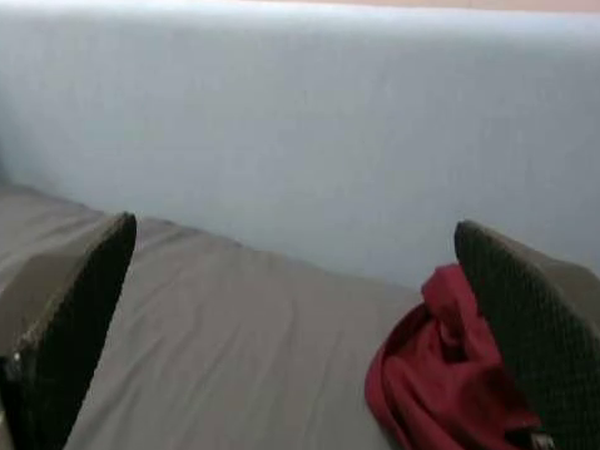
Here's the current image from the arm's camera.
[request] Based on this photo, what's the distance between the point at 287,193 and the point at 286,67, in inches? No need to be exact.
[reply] 7 inches
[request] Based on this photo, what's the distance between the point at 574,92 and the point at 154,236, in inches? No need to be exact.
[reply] 29 inches
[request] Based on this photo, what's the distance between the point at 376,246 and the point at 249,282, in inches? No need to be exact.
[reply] 11 inches
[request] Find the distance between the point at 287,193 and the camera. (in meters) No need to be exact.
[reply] 0.82 meters
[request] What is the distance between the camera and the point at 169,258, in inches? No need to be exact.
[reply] 28 inches
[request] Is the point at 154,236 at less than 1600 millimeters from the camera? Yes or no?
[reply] yes
